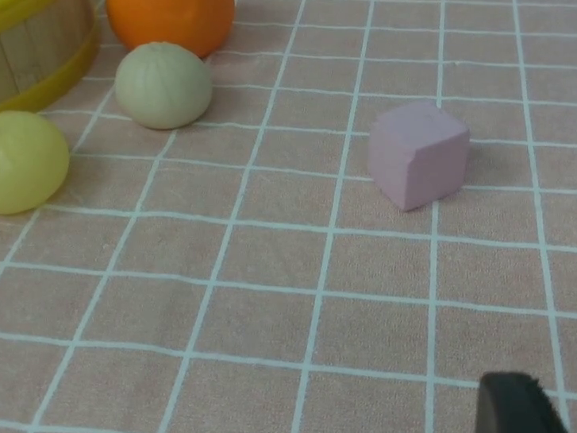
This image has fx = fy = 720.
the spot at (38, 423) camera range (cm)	27.4
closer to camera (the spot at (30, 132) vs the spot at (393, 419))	spot at (393, 419)
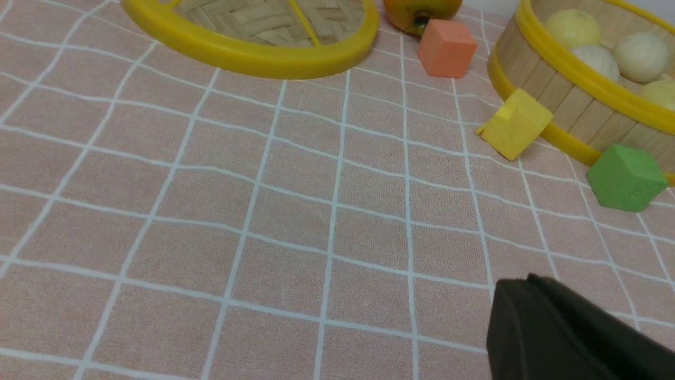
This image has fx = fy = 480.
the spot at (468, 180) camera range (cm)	33.8
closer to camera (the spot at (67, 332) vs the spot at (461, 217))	spot at (67, 332)
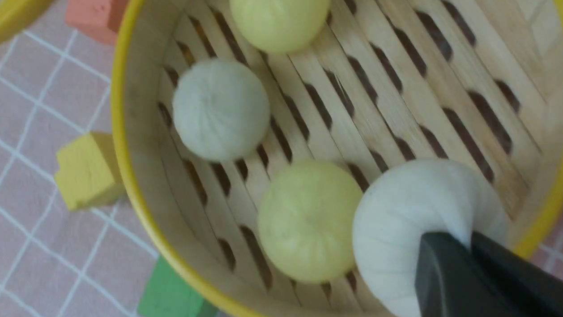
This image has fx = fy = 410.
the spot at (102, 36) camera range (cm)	29.4
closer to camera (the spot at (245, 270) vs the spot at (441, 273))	spot at (441, 273)
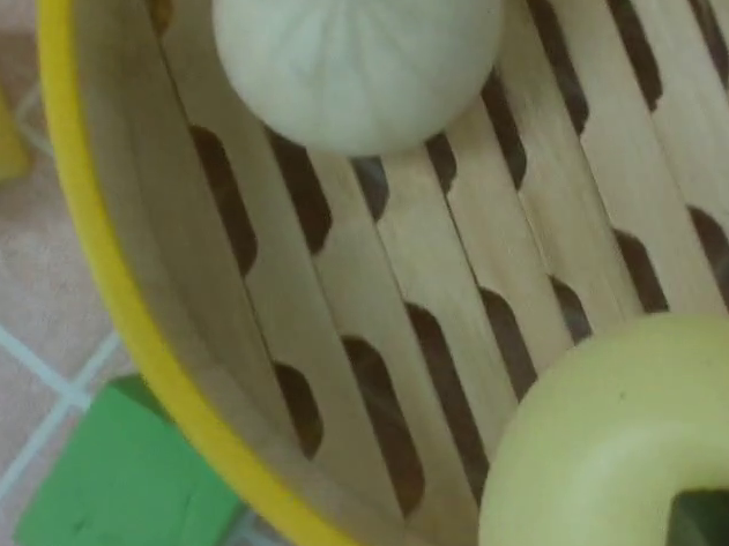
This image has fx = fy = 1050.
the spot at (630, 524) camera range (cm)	11.4
